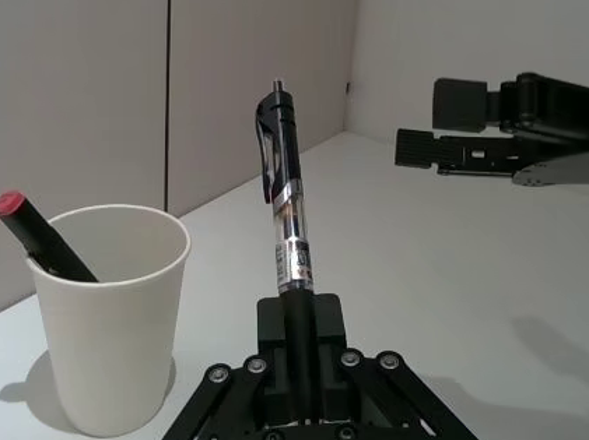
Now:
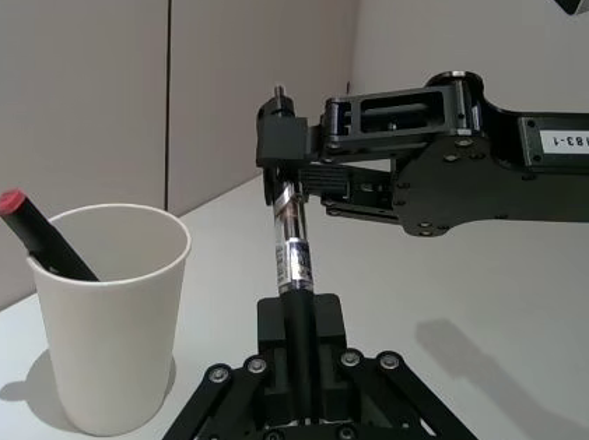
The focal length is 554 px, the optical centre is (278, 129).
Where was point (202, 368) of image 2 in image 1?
[202, 367]
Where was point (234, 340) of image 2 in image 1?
[235, 337]
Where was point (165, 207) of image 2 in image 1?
[165, 207]
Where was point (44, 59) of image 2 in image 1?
[43, 60]
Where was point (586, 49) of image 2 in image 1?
[587, 48]
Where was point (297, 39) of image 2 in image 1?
[297, 39]
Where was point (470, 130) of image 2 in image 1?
moved
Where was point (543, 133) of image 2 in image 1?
moved
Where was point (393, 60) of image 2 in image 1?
[394, 60]
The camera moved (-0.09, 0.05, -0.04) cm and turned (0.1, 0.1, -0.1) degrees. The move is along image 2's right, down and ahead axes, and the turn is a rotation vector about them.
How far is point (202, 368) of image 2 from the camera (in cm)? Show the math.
Same point in image 1: (202, 367)
Lens distortion: small
With the camera's turn undone = (202, 367) rotated by (-0.1, -0.1, 0.1) degrees = (201, 368)
Disparity in x = 201 - 202 = -1 px, too small to triangulate
Estimated depth ≈ 37.2 cm
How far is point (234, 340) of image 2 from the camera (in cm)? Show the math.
Same point in image 1: (235, 337)
Lens distortion: small
With the camera's turn undone = (235, 337) rotated by (-0.1, -0.1, 0.1) degrees = (234, 338)
Disparity in y = 338 - 340 = -2 px, too small to triangulate
Estimated depth ≈ 40.3 cm
